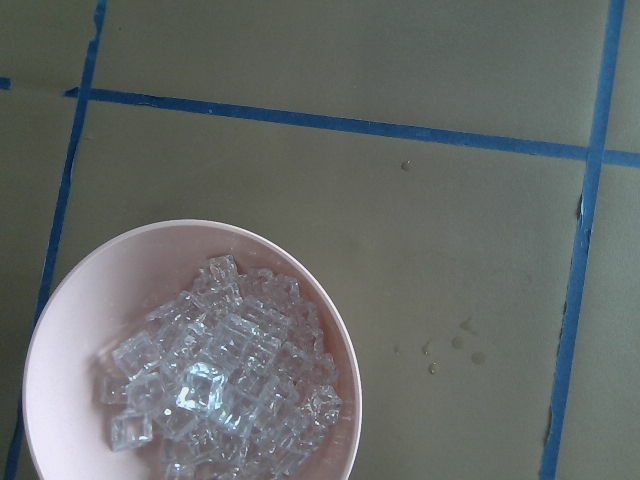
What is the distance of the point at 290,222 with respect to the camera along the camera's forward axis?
0.36 meters

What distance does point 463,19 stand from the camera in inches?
13.69

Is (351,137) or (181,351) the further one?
(351,137)

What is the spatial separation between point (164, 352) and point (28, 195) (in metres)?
0.19

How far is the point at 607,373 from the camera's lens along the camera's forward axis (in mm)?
319

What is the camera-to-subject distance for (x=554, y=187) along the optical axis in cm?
33.1

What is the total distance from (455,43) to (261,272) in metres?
0.22

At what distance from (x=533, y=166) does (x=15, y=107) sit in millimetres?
426

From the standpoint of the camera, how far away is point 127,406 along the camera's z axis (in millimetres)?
320

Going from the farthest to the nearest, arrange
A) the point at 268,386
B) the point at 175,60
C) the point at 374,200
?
the point at 175,60 > the point at 374,200 > the point at 268,386

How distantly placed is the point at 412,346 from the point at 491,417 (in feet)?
0.24

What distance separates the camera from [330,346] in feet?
1.01

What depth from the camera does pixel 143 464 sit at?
0.32 meters

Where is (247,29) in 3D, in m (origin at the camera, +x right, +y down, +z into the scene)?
(-0.059, -0.168, 0.371)

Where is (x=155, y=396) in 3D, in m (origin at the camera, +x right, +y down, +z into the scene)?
(-0.114, 0.109, 0.318)

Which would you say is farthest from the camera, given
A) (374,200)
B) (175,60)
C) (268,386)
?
(175,60)

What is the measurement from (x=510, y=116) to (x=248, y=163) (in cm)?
20.0

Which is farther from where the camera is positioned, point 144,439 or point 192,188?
point 192,188

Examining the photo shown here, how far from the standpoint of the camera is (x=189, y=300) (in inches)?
12.86

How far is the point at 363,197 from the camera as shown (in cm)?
35.0

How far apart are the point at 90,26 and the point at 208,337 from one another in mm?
285

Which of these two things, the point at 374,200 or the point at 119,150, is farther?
the point at 119,150

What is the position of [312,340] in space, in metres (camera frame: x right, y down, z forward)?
(-0.006, 0.070, 0.315)
